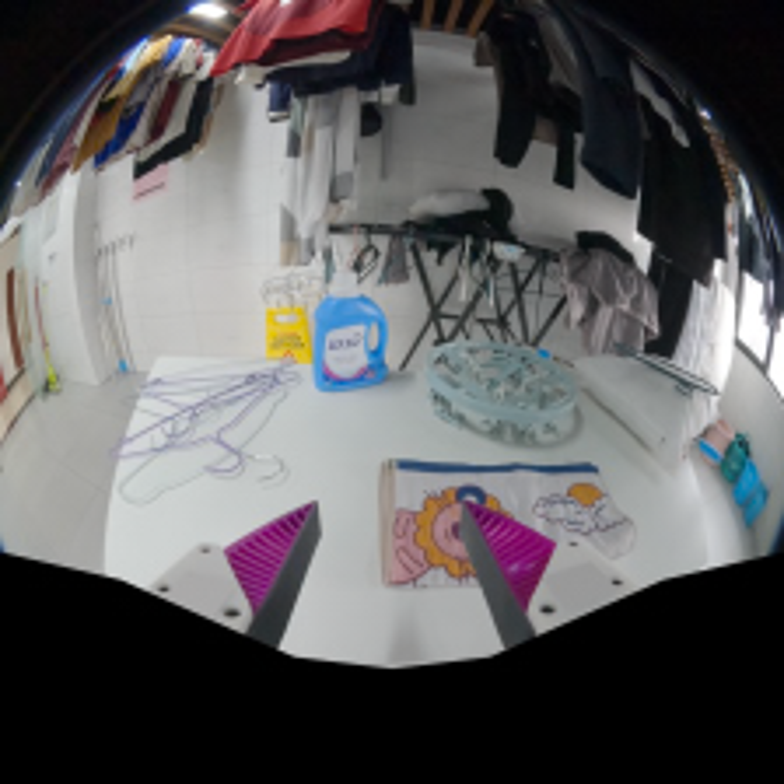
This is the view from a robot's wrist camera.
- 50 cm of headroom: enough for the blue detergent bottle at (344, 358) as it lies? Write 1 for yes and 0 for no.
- 1
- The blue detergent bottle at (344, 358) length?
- about 21.8 cm
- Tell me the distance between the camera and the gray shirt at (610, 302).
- about 94.6 cm
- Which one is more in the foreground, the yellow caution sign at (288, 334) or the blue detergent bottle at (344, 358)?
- the blue detergent bottle
